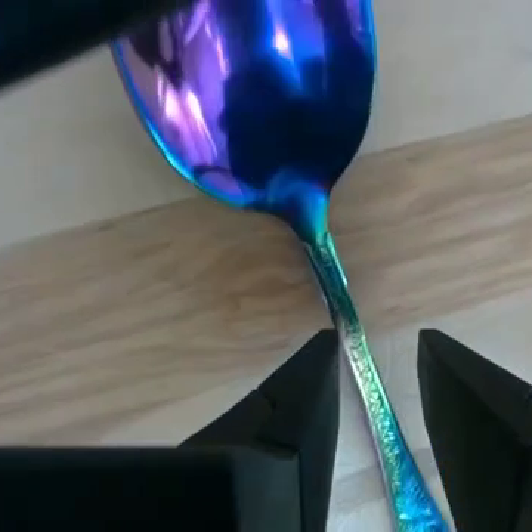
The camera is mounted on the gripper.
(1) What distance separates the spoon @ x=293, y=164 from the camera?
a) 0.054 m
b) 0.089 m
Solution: b) 0.089 m
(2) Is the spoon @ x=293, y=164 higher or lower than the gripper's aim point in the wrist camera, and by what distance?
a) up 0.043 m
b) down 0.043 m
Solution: a) up 0.043 m
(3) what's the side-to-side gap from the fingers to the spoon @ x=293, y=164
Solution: left 0.019 m
